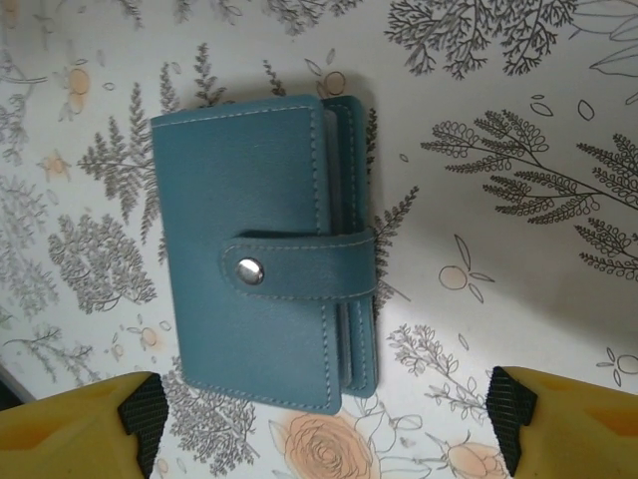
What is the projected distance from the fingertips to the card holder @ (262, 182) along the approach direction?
48 mm.
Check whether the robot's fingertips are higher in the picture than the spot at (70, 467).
Yes.
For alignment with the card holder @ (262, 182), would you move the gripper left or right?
Left.
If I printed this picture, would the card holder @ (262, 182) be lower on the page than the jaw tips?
No.
